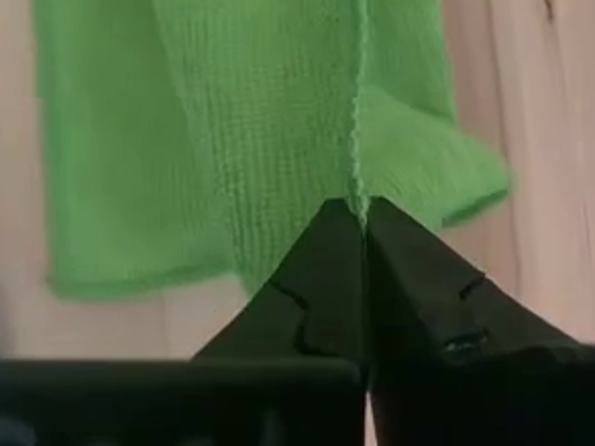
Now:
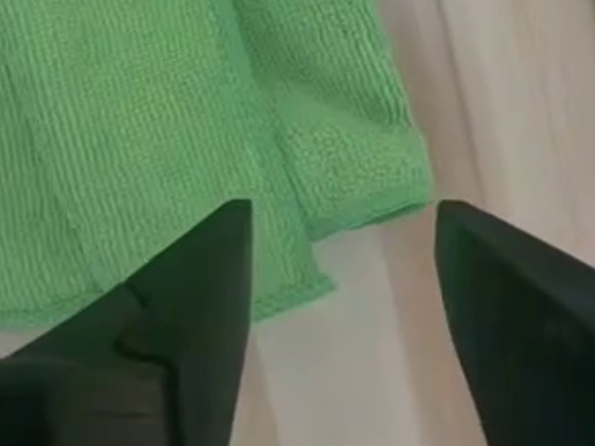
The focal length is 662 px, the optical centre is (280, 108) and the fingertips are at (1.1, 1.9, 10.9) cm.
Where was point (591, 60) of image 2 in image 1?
out of view
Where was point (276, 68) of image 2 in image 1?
[372, 82]
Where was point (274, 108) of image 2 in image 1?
[364, 118]
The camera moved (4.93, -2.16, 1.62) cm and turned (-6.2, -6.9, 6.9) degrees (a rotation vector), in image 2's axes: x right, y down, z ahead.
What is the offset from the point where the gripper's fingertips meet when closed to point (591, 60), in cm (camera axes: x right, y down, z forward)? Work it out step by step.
Same point in image 1: out of view, so can't triangulate
Estimated depth ≈ 20.6 cm
Right of the camera = (x - centre x) × depth / focal length = (591 - 280) × 20.6 / 662 = 9.7 cm
Down from the camera = (y - centre y) × depth / focal length = (60 - 108) × 20.6 / 662 = -1.5 cm
Offset = (right, down, depth) - fingertips = (9.7, -1.5, 20.6) - (1.1, 1.9, 10.9) = (8.6, -3.4, 9.7) cm
Between the fingers? no
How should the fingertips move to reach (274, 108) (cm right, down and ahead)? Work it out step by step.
Same point in image 1: (364, 118)
Lens distortion: small
Corrected for the turn = (364, 118) rotated by (6.2, 6.9, -6.9) degrees = (443, 30)
Shift in x = 443 - 274 = 169 px
Pixels from centre = 443 - 280 = 163 px
Depth = (focal length × move right - pixels from centre × move ahead) / shift = (662 × 4.93 - 163 × 1.62) / 169 = (3263.66 - 264.06) / 169 = 2999.6 / 169 = 17.7 cm
Right of the camera = (x - centre x) × depth / focal length = (274 - 280) × 17.7 / 662 = -0.2 cm
Down from the camera = (y - centre y) × depth / focal length = (108 - 108) × 17.7 / 662 = 0.0 cm
Offset = (right, down, depth) - fingertips = (-0.2, 0.0, 17.7) - (1.1, 1.9, 10.9) = (-1.3, -1.9, 6.8) cm
Between the fingers? no
